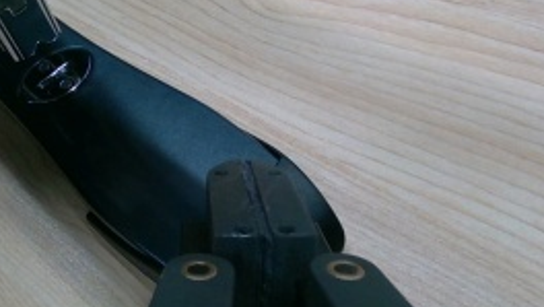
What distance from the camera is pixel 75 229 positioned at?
130mm

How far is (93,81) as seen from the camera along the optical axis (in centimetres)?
14.6

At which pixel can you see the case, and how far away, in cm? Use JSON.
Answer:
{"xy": [122, 139], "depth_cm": 13.2}

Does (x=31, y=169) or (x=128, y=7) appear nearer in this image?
(x=31, y=169)

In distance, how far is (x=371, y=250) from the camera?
4.95 inches

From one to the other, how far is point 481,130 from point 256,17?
3.64 inches

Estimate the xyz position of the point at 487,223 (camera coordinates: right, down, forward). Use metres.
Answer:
(0.057, 0.019, 0.130)

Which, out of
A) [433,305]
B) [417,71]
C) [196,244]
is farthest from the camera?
[417,71]

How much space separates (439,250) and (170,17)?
136 mm

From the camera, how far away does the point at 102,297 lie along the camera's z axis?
11.8 centimetres

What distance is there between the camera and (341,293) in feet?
0.21

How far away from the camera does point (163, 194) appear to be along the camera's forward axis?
12.0 cm

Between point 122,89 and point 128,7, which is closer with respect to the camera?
point 122,89

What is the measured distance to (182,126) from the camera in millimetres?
134

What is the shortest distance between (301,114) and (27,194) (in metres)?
0.10

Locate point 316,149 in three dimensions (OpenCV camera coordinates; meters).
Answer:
(0.013, -0.001, 0.146)

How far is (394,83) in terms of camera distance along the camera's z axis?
0.16 m

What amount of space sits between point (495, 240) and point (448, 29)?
0.08 meters
